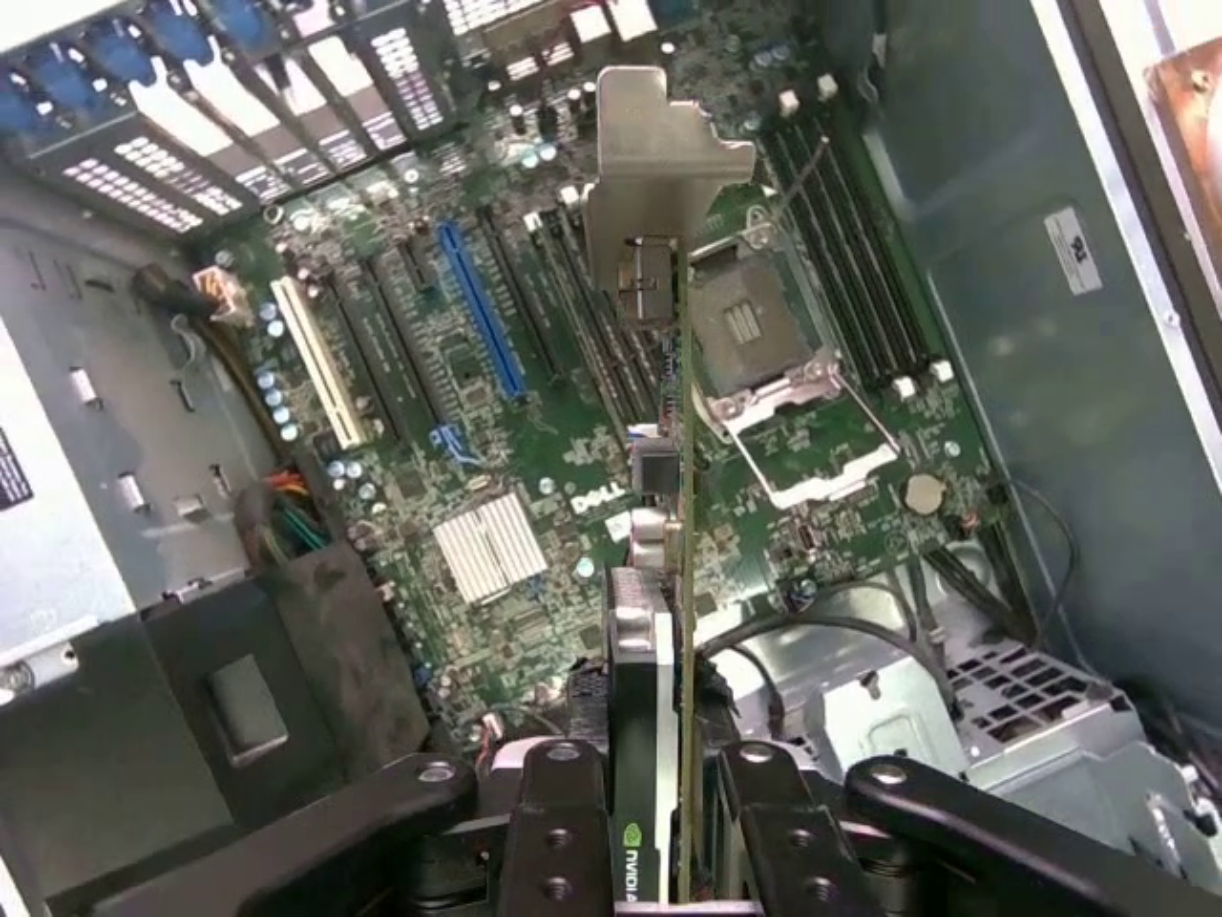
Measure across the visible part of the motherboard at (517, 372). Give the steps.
Actual size ≈ 30.4 cm
Opposite edges: (300, 459), (893, 223)
Size in the image = sqrt((893 - 300)^2 + (459 - 223)^2) = 638 px
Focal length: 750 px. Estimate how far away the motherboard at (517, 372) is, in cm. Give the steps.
Distance from the camera = focal length * actual size / size in the image = 750 * 30.4 / 638 = 35.7 cm
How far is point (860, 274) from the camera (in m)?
0.362
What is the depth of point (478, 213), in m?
0.353
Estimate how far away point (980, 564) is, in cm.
38.7
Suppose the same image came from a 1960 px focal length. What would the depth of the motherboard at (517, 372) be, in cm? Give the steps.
Distance from the camera = focal length * actual size / size in the image = 1960 * 30.4 / 638 = 93.4 cm
